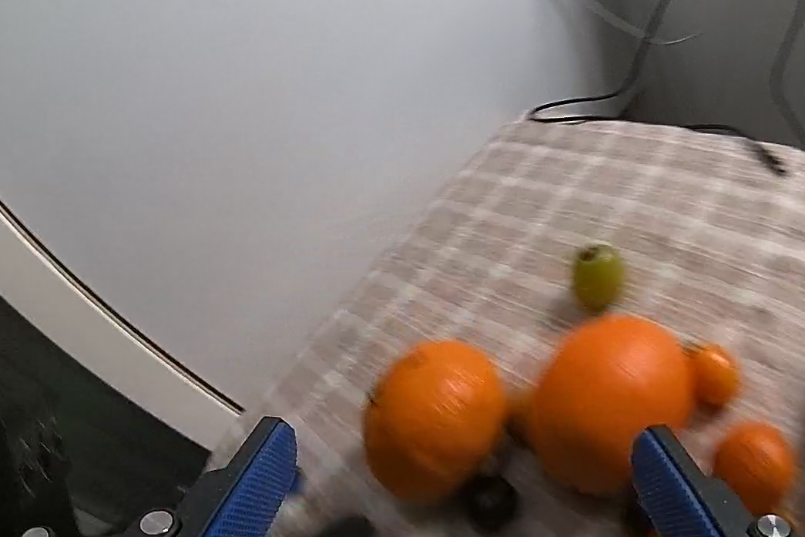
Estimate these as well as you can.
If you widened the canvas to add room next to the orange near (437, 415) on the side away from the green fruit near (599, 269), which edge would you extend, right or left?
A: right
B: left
B

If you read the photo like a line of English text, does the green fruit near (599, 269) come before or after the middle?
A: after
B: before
A

